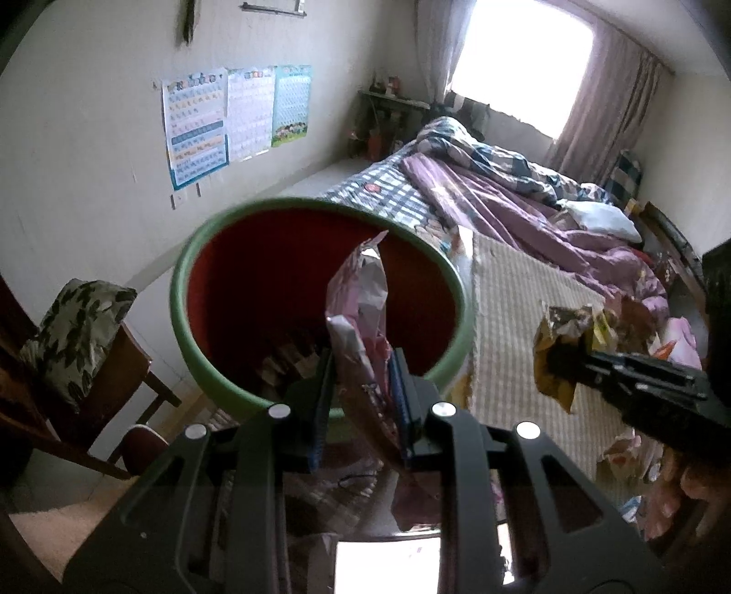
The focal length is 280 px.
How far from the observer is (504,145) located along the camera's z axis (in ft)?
7.697

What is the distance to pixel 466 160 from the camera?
4.851 feet

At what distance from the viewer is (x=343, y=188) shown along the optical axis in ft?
3.744

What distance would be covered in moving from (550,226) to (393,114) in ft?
6.672

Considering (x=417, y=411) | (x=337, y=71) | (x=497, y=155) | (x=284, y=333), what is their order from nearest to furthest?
(x=417, y=411), (x=284, y=333), (x=497, y=155), (x=337, y=71)

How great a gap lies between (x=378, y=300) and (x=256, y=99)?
5.758ft

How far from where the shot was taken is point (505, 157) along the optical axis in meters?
1.551

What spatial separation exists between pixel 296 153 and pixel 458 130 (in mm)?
1214

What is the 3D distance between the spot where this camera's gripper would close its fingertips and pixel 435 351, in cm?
13.0

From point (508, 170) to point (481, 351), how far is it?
5.518ft

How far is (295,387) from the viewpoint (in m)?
0.092

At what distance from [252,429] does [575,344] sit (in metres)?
0.169

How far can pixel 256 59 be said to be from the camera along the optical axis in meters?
1.113

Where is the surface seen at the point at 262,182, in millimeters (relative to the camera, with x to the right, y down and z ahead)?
(-714, -726, 1789)

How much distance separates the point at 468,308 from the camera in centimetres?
21.7

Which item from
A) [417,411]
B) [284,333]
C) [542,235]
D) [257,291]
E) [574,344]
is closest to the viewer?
[417,411]

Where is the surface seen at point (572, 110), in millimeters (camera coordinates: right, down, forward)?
(1973, -1673, 1709)

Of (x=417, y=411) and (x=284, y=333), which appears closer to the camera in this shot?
(x=417, y=411)

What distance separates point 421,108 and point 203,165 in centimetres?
204.5

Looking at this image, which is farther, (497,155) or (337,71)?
(337,71)

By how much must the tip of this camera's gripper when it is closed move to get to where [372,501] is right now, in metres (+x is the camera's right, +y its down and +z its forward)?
(0.006, 0.122, 0.030)

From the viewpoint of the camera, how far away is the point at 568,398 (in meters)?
0.134

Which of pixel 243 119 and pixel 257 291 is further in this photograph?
pixel 243 119

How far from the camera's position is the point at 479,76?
2006mm

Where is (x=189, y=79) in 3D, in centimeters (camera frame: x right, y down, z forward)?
(-81.7, -97.1, 84.9)

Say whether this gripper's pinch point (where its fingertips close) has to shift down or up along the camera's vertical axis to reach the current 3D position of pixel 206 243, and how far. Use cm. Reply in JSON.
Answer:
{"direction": "up", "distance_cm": 7.3}

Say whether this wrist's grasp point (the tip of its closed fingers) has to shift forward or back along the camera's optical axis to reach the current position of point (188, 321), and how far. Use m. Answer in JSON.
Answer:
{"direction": "forward", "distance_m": 0.038}
